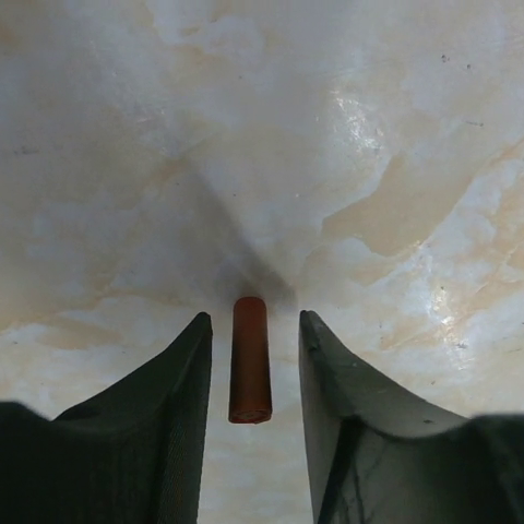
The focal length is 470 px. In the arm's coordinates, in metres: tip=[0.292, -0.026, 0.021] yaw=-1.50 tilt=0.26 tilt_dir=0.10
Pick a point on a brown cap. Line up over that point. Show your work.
Brown cap: at (250, 381)
Where the gripper would land: (256, 323)
Gap right in the image ≈ -0.002 m
Gap up in the image ≈ 0.002 m
Image right, in the arm's axes = (cos(yaw), sin(yaw)) = (cos(-1.50), sin(-1.50)) = (0.071, -0.997)
Image up, in the arm's axes = (-sin(yaw), cos(yaw)) = (0.997, 0.071)
Move = gap right × image right + gap up × image up = -0.002 × (0.071, -0.997) + 0.002 × (0.997, 0.071) = (0.002, 0.002) m
New position = tip + move = (0.292, -0.026) + (0.002, 0.002) = (0.294, -0.024) m
Distance to move = √(0.002² + 0.002²) = 0.003 m
Lined up before moving (within 0.02 m)? 0.003 < 0.02, so yes
